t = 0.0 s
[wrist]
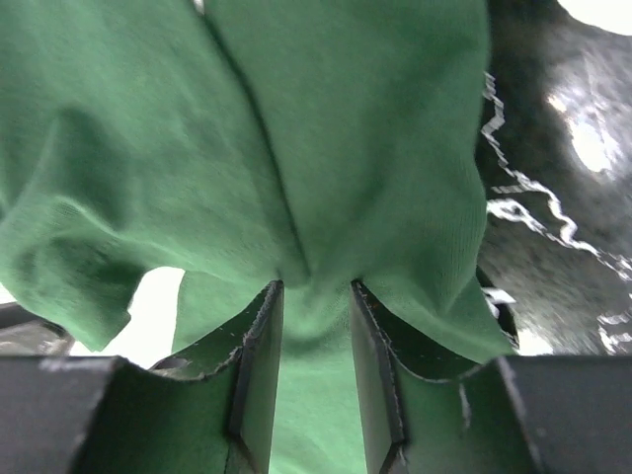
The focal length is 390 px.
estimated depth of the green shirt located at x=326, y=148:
12.3 cm
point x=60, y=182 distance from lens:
13.1 cm
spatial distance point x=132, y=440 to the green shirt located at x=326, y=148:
10.1 cm
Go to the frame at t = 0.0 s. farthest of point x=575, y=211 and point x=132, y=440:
point x=575, y=211
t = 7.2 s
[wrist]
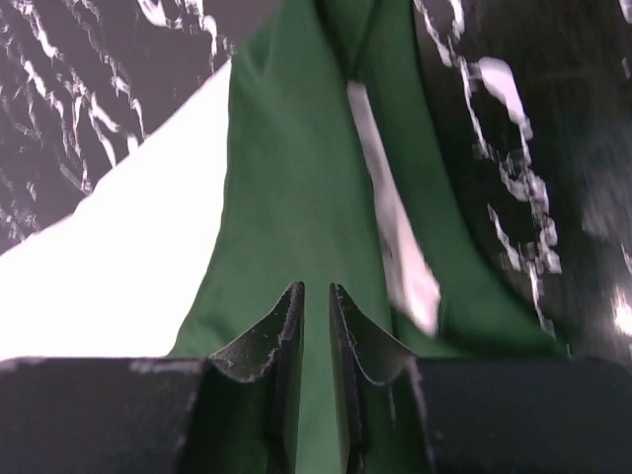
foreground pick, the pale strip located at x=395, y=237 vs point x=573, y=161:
point x=573, y=161
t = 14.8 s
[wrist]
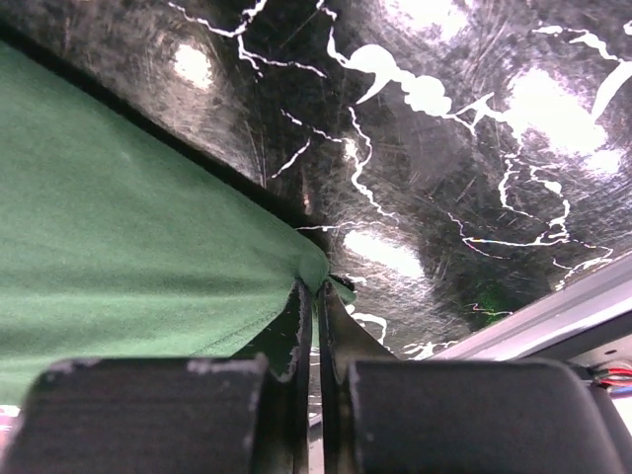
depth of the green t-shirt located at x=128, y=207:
11.1 cm
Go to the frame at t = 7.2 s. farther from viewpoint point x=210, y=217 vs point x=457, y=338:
point x=210, y=217
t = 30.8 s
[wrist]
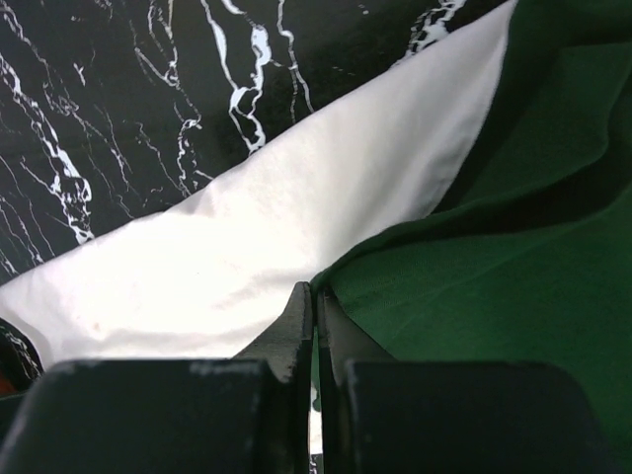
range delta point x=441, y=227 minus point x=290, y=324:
8.4 cm
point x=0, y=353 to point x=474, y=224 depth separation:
35.9 cm
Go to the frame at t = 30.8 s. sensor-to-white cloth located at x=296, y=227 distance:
25.8 cm
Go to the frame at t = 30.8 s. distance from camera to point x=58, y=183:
34.7 cm
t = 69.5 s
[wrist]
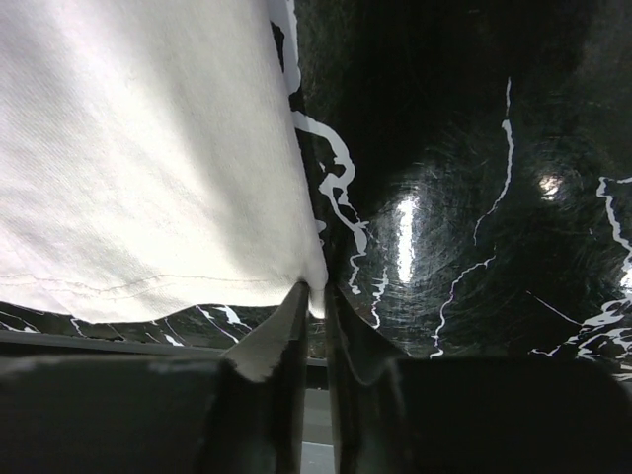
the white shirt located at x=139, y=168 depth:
11.1 cm
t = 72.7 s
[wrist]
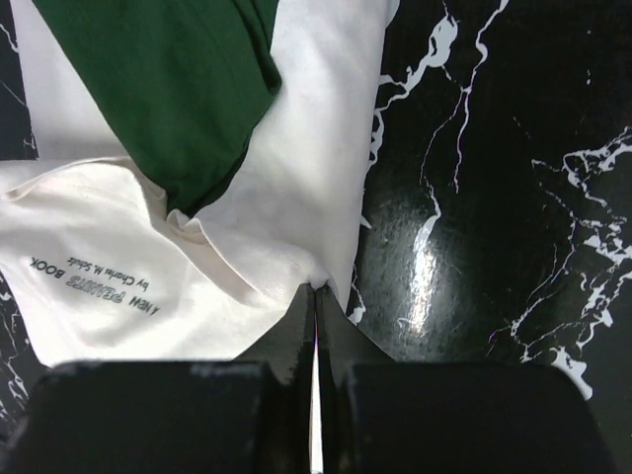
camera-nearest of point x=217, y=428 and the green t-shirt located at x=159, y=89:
point x=217, y=428
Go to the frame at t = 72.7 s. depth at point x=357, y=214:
20.6 cm
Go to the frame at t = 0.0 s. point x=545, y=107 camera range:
9.6 cm
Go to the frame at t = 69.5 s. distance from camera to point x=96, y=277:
14.3 cm
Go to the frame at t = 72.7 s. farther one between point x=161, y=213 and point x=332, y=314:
point x=161, y=213
